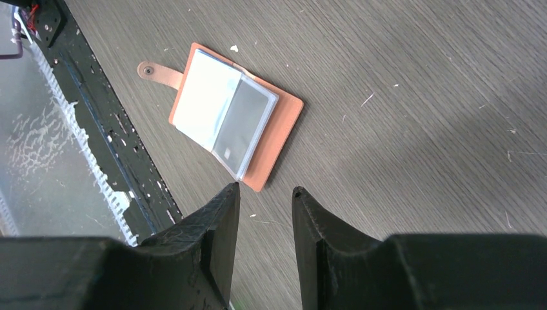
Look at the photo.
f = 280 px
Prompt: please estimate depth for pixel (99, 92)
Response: About 16.8 inches.

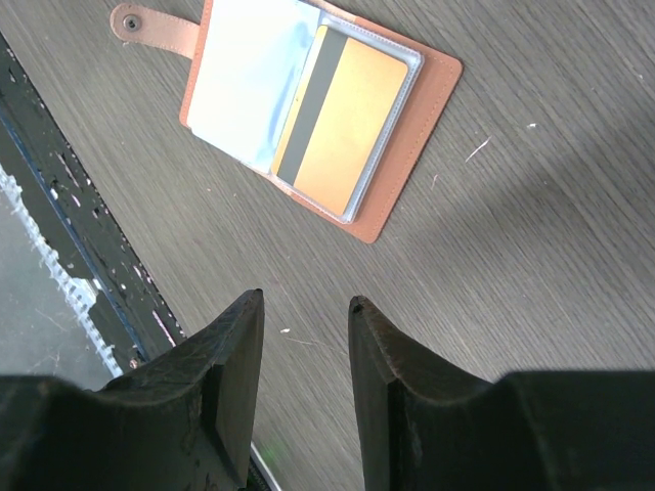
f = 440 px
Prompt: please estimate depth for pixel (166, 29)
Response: About 10.8 inches.

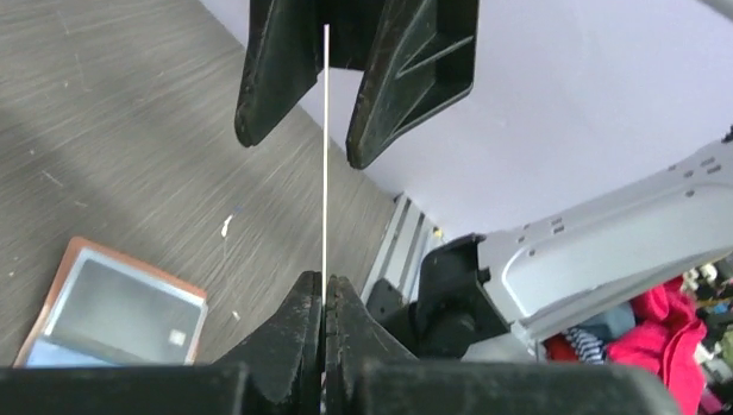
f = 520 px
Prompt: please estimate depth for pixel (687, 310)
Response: About 31.2 inches.

